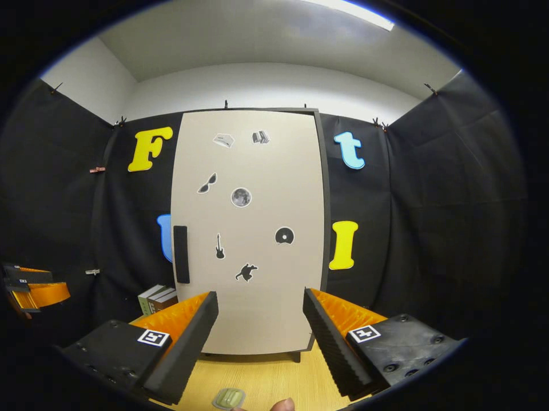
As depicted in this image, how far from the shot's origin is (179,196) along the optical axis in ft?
1.244

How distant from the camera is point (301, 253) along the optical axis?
407 millimetres

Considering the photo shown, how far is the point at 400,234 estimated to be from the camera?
0.879m

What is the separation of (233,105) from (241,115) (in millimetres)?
779

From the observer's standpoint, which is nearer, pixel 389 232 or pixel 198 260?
pixel 198 260

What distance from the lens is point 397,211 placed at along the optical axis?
3.044 feet

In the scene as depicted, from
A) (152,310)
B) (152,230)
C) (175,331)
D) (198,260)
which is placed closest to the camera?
(175,331)

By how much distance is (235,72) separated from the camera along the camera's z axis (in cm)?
104.9

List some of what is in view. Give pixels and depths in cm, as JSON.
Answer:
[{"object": "cabinet door", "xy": [248, 228], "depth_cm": 40.3}]

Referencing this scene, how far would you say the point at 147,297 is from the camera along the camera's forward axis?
0.489 metres

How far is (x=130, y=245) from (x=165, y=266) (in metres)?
0.257

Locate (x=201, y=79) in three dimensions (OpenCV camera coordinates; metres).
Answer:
(-0.513, -1.098, 0.993)

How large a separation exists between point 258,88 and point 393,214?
4.251 ft

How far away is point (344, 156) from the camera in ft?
3.121

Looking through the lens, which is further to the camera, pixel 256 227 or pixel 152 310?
pixel 152 310

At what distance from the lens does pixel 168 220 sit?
79.8 cm

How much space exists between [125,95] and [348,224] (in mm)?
1824

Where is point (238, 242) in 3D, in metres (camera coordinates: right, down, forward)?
(-0.079, 0.094, 0.397)
